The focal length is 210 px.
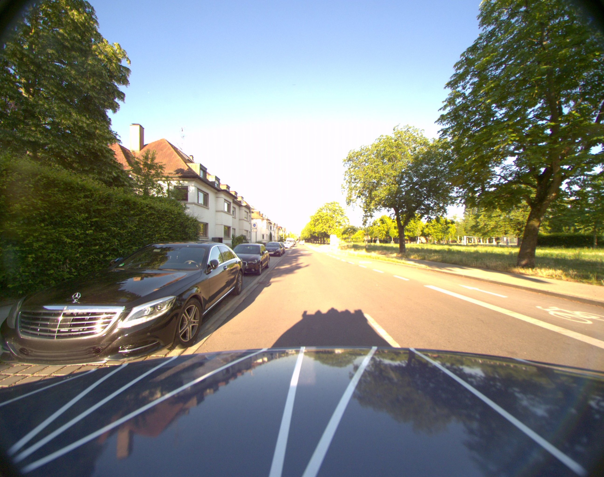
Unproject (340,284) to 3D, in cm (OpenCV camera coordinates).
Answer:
(138, 163, 788)

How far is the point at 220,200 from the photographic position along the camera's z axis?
76.5 ft

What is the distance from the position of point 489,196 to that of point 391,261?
6106 millimetres

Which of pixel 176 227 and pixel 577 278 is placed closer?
pixel 577 278

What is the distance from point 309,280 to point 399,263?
674 centimetres

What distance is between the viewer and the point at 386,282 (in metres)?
8.04

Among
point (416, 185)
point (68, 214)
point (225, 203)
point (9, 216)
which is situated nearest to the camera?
point (9, 216)

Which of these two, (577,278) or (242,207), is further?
(242,207)

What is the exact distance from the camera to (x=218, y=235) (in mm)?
23342

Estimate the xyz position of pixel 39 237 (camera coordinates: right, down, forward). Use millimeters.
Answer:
(-5830, -73, 4682)

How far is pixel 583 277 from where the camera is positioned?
7.15m

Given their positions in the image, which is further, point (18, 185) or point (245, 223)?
point (245, 223)

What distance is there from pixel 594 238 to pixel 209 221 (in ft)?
142

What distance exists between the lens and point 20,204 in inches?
172

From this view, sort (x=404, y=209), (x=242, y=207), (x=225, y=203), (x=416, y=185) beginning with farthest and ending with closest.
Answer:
(x=242, y=207), (x=225, y=203), (x=404, y=209), (x=416, y=185)

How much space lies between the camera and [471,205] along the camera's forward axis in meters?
8.83

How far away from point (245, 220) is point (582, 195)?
3179 centimetres

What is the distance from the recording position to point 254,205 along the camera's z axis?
59.4m

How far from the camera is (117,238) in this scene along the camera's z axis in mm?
6841

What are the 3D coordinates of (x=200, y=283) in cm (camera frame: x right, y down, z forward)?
(-181, 75, 375)

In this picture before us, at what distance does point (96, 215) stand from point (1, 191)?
2.08 m

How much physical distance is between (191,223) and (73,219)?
6216 mm

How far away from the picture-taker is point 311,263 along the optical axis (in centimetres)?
1504
